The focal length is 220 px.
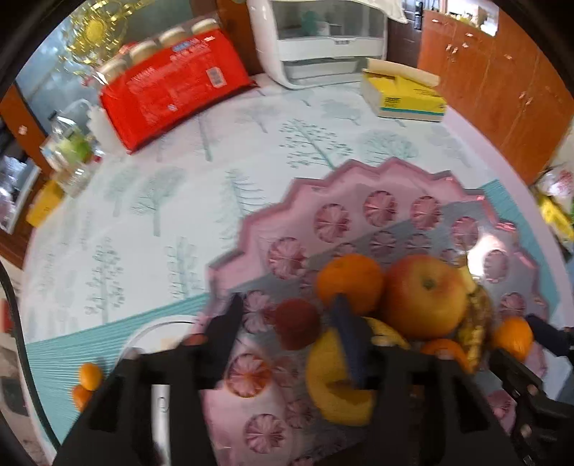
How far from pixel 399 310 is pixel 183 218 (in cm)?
23.3

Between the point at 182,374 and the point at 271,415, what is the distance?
0.280ft

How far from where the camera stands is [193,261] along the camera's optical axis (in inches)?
8.23

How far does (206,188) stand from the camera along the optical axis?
0.254 meters

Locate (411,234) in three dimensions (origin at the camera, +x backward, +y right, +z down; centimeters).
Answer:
(-16.4, 10.6, -0.7)

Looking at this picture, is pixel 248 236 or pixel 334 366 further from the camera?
pixel 248 236

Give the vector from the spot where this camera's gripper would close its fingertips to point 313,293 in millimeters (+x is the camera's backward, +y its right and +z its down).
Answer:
(-28, 21, 2)

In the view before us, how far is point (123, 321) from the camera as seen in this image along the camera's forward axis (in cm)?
18.4

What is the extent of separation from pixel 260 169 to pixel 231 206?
6.2cm

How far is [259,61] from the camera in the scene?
382 millimetres

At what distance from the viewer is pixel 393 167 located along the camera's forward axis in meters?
0.151

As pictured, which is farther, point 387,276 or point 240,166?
point 240,166

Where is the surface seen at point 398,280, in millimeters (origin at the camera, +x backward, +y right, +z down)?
(-125, 71, 24)

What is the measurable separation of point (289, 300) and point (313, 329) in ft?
0.075

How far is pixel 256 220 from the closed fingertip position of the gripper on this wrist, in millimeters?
53

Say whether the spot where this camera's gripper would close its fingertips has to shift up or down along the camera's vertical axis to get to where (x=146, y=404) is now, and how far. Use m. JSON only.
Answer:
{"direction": "down", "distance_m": 0.023}

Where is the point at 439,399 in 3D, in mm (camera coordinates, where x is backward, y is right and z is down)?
(-45, 51, 52)

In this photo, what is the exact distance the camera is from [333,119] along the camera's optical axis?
295mm

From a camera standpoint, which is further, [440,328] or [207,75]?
[207,75]

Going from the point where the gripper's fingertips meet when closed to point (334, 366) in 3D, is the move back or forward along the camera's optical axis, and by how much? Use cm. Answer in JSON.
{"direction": "back", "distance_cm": 2.8}

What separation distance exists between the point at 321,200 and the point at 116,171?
15.96 inches

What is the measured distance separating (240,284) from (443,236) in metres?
0.168

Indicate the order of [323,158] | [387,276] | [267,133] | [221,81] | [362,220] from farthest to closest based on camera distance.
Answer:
[221,81] > [267,133] > [323,158] > [362,220] > [387,276]

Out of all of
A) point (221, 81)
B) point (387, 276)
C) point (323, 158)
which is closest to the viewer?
point (387, 276)

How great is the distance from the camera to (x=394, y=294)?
0.404 ft

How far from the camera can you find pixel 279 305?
0.133 metres

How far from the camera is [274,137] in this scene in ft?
0.937
